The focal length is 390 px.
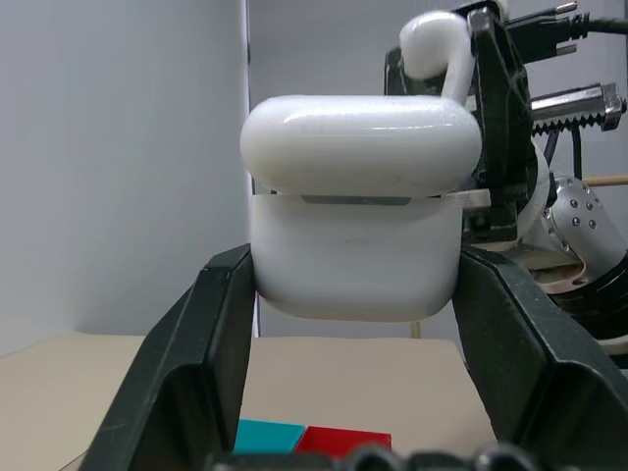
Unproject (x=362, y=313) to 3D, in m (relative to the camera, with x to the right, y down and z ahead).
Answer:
(0.011, 0.018, 0.089)

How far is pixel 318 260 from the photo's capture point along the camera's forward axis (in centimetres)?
8.8

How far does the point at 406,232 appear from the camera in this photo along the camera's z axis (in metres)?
0.085

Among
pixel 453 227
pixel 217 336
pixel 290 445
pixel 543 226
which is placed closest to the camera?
pixel 217 336

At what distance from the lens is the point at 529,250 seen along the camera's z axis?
227 millimetres

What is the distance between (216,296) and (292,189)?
0.088 feet

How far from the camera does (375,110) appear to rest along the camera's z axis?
0.240 ft

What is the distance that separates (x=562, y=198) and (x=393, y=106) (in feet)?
0.647

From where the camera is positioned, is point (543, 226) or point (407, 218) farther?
point (543, 226)

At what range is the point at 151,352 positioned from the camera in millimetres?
62

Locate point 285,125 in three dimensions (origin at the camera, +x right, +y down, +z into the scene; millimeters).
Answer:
(-6, -21, 74)

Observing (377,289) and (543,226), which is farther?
(543,226)

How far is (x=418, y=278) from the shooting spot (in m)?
0.086

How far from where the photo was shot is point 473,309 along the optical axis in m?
0.084

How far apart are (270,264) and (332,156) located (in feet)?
0.101

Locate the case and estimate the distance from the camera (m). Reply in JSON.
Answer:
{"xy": [358, 201], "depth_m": 0.086}

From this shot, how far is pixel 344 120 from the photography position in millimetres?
73
